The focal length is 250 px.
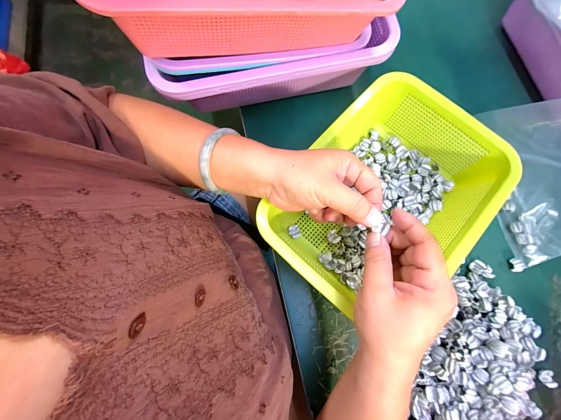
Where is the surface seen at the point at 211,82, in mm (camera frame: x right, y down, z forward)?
(-77, -144, 276)

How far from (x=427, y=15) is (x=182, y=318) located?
572 mm

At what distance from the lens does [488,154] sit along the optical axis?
29.5 centimetres

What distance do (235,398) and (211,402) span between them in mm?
17

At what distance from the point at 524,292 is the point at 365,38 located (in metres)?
0.375

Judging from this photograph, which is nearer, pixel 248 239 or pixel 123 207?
pixel 123 207

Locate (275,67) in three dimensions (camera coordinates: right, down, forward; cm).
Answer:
(-0.6, -16.4, 28.2)

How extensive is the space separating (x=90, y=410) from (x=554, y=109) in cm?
50.8

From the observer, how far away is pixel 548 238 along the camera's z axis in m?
0.313

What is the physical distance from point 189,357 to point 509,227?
0.413m

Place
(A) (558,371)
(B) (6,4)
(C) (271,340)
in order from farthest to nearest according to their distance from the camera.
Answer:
1. (B) (6,4)
2. (A) (558,371)
3. (C) (271,340)

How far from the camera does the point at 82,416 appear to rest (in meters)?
0.118

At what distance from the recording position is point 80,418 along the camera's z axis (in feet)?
0.383

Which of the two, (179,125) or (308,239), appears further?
(308,239)

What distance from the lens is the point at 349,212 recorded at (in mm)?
203

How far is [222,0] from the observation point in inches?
7.83

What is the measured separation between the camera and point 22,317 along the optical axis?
11.5cm

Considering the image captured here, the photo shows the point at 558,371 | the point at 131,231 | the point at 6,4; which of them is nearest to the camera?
the point at 131,231

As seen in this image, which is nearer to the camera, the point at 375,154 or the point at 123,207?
the point at 123,207

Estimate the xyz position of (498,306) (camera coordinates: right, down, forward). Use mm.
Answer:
(256, 114, 288)

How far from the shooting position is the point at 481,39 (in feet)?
1.362

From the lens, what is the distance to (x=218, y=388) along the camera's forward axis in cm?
16.3

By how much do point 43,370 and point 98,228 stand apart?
73 millimetres
